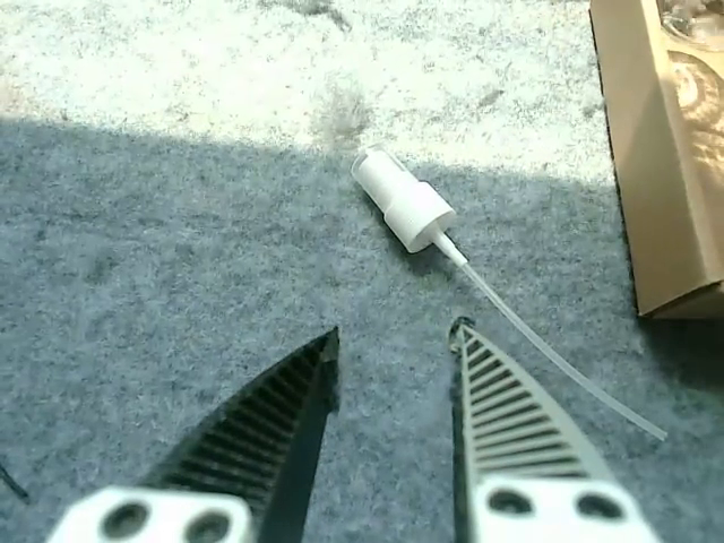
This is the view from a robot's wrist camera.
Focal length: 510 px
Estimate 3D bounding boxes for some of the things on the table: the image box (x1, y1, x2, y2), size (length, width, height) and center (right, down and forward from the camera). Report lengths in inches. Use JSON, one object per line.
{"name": "white spray pump nozzle", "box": [351, 145, 467, 266], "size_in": [2.3, 0.8, 0.8], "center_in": [0.7, -0.9, 7.6]}

